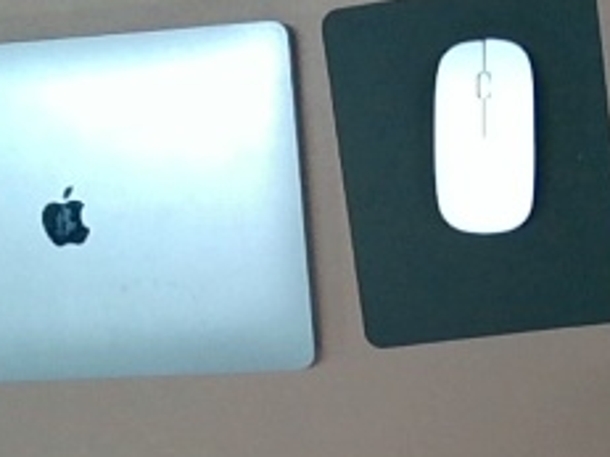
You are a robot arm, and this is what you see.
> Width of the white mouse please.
Just about 5.8 centimetres.
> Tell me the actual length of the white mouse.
About 11.2 centimetres, I think.
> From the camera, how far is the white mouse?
The depth is 59.3 centimetres.
